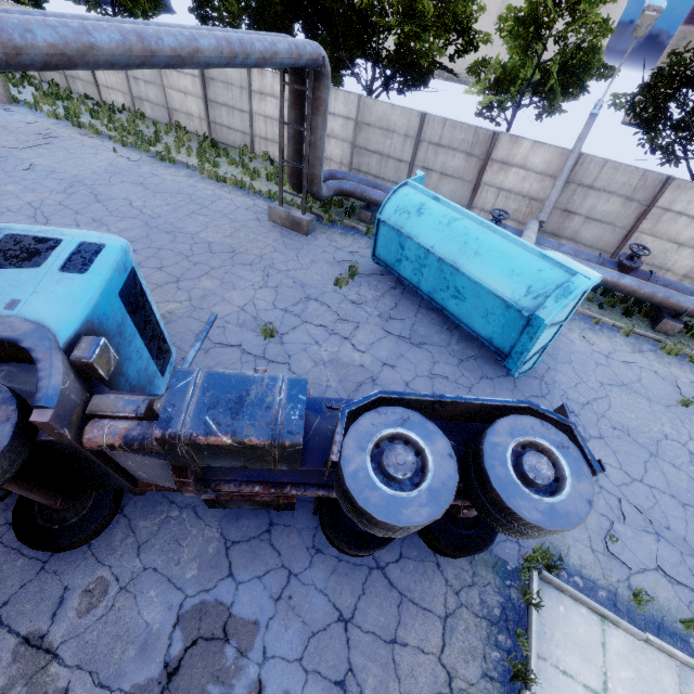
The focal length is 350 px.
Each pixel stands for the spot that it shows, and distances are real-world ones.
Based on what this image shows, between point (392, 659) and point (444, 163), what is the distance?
1554 centimetres

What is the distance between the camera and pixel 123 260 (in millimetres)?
4746

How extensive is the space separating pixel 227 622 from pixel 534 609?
4.36 meters

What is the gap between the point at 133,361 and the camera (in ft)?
17.3

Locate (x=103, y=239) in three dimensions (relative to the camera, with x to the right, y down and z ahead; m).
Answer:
(-3.38, -1.50, 4.82)

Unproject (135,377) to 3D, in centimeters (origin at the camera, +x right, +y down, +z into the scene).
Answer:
(-327, 48, 536)

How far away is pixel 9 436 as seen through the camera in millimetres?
3215

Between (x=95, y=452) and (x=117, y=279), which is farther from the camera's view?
(x=117, y=279)

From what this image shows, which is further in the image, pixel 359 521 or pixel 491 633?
pixel 491 633

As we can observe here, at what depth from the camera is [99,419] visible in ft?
12.5

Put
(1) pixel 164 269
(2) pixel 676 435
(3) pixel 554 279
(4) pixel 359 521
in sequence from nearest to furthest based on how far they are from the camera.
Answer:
(4) pixel 359 521
(3) pixel 554 279
(2) pixel 676 435
(1) pixel 164 269

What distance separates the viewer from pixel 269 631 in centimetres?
460

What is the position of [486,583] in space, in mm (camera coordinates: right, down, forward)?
(2158, 3670, 5375)

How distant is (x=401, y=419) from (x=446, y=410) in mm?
843

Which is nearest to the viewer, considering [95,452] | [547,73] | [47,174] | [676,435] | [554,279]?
[95,452]

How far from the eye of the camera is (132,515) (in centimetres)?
536

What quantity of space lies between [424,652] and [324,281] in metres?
8.77

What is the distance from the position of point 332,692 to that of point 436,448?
3.39 metres

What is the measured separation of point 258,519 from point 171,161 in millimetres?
16386

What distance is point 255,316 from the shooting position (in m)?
9.12

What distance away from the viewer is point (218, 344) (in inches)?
323

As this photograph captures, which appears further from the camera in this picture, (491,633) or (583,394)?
(583,394)

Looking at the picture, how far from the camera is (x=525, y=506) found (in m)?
3.54
